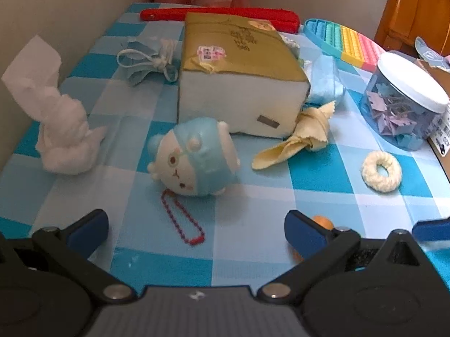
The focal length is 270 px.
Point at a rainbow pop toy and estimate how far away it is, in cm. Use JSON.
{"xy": [348, 41], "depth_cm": 43.4}
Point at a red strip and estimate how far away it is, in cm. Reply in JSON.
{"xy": [278, 19], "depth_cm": 42.3}
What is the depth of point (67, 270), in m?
0.068
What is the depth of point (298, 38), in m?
0.414
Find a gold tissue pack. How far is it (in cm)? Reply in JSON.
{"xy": [236, 75], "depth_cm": 17.9}
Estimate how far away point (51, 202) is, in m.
0.158
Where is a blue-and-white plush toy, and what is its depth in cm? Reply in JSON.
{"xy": [194, 158], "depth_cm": 14.5}
